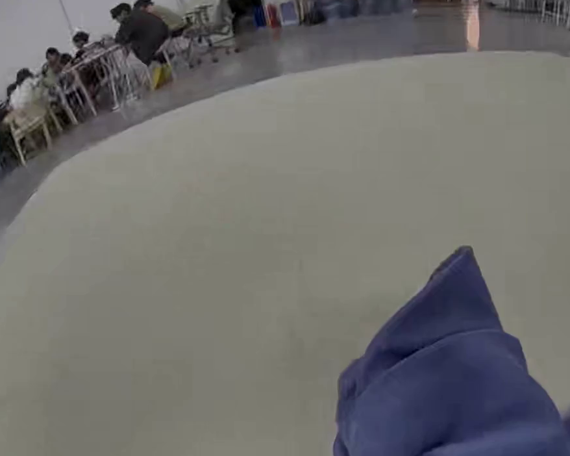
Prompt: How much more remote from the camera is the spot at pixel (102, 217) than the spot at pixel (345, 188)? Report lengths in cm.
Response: My estimate is 18.1 cm.

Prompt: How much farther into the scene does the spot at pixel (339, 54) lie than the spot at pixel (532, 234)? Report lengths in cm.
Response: About 312.3 cm further away.

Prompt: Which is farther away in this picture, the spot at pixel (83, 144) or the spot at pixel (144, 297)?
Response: The farther one is the spot at pixel (83, 144).

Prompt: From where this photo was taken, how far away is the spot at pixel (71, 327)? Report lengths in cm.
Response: I'd say 46.0 cm.

